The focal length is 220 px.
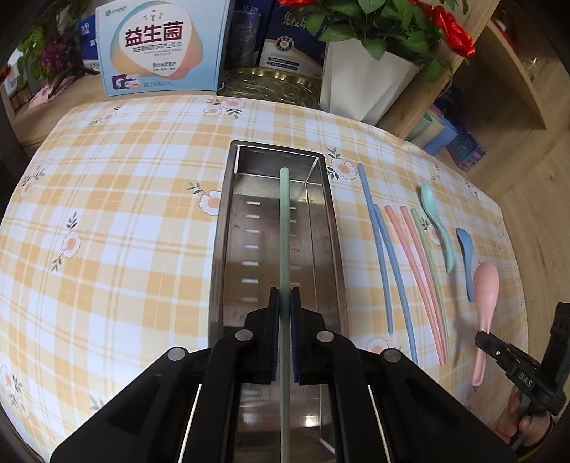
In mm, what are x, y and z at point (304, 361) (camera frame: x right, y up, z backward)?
(7, -45, -69)

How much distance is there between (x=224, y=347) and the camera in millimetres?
71

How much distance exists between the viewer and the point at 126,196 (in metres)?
0.186

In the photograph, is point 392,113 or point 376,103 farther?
point 392,113

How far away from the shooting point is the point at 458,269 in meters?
0.266

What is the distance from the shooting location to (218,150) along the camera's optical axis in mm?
243

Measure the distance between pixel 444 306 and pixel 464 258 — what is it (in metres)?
0.125

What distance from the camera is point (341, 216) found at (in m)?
0.243

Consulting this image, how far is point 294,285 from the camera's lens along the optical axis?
19.0 centimetres

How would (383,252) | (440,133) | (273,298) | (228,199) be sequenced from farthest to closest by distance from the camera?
(440,133), (383,252), (228,199), (273,298)

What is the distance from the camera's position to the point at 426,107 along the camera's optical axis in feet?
0.903

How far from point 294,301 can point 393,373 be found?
6.0 centimetres

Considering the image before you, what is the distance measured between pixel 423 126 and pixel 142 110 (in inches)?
20.65

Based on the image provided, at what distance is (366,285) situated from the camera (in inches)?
8.30

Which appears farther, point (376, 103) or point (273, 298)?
point (376, 103)

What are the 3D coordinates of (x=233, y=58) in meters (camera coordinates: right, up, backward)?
(-0.118, 0.418, -0.378)

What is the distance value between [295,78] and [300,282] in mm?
497

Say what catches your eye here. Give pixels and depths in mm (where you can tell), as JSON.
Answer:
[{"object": "checked tablecloth", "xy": [125, 214], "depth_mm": 178}, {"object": "teal spoon", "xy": [438, 224], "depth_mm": 273}, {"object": "green chopstick", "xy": [285, 228], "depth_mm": 139}, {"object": "open steel tray", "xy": [228, 221]}, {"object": "blue spoon", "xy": [467, 256], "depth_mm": 274}]
